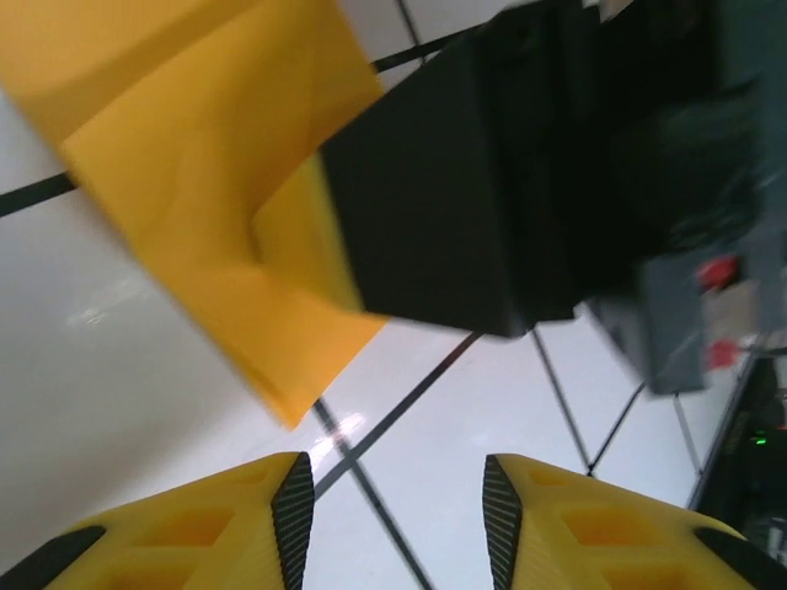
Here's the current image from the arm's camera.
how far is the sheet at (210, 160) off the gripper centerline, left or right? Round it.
5 cm left

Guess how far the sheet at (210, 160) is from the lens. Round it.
12 cm

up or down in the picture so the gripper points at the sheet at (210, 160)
Up

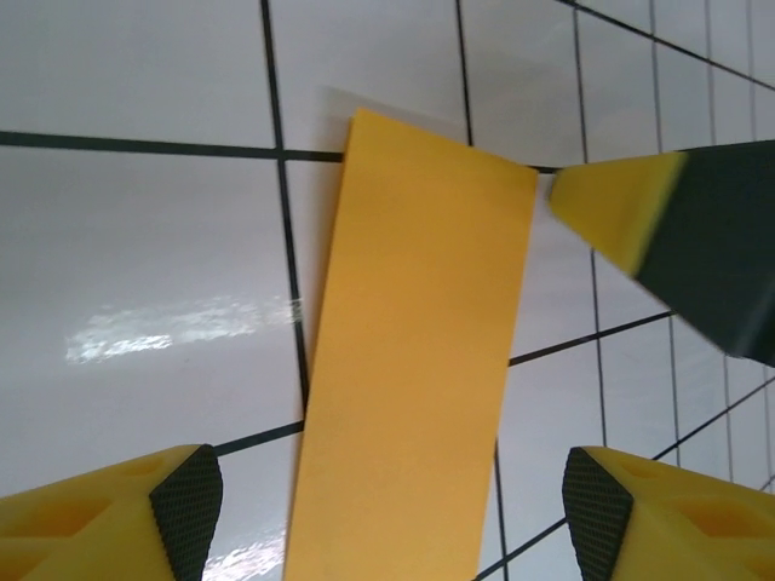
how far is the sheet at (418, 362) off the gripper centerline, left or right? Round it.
1 cm right

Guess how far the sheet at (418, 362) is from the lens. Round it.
20 cm

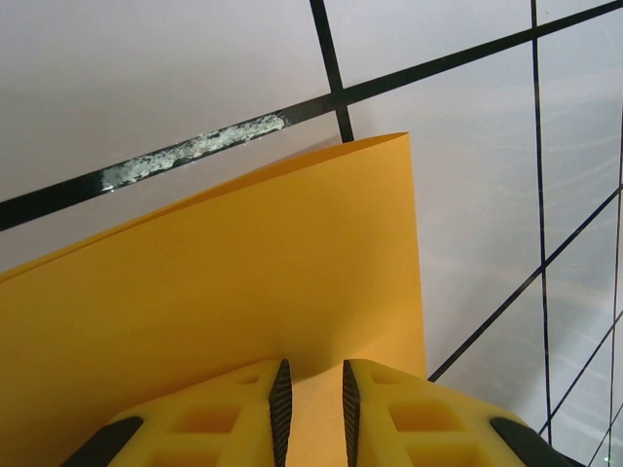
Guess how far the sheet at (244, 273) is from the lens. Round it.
8 cm

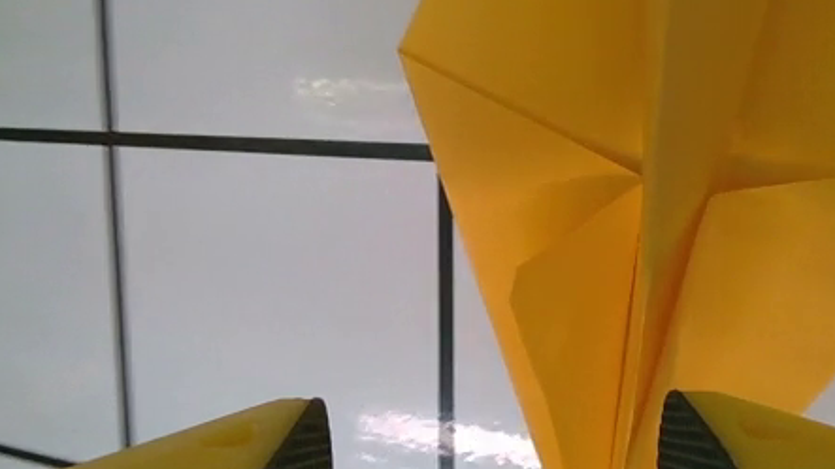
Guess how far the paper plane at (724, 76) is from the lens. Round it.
13 cm

